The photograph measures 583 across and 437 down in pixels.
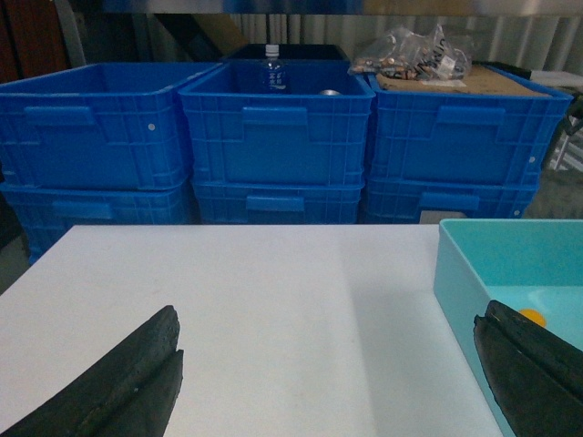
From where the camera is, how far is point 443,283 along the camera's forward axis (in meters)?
0.450

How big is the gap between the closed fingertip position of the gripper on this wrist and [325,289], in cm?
40.0

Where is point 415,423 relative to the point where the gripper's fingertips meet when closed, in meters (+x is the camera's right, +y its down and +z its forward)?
(0.094, 0.154, 0.230)

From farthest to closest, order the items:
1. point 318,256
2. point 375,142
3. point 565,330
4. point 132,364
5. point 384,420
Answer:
point 375,142 > point 318,256 > point 565,330 > point 384,420 > point 132,364

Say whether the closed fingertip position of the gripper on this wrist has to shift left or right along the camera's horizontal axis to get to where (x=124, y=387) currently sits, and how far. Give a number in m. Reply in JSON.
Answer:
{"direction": "left", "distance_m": 0.044}

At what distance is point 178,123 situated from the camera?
60.9cm

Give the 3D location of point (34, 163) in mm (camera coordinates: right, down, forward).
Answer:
(-440, -108, 605)

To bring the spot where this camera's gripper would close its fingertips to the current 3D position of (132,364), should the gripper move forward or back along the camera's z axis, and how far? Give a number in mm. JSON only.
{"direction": "back", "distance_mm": 24}

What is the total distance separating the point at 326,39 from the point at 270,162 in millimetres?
1601

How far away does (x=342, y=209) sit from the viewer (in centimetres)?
67.9

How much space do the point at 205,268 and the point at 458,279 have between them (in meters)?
0.336

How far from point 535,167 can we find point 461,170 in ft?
0.423

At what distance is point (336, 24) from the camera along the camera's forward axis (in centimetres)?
191.2

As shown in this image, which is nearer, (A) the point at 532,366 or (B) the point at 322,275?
(A) the point at 532,366

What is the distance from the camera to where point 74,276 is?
0.515m

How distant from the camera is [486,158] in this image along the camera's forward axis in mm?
654

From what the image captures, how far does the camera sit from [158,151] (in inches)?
23.15

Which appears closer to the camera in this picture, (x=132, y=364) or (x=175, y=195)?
(x=132, y=364)

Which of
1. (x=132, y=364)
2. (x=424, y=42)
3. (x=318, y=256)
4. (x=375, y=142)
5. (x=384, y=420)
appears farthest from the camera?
(x=424, y=42)

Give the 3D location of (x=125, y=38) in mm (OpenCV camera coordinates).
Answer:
(-526, -569, 1097)

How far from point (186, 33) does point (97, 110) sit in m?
0.918

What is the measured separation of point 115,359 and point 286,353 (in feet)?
1.119

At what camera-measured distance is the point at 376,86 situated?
0.659 metres

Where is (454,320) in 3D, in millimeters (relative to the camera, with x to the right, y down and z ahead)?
(174, 105, 418)

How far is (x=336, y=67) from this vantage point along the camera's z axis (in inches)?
36.44

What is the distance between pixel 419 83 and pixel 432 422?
2.115ft

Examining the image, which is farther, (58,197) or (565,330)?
(58,197)
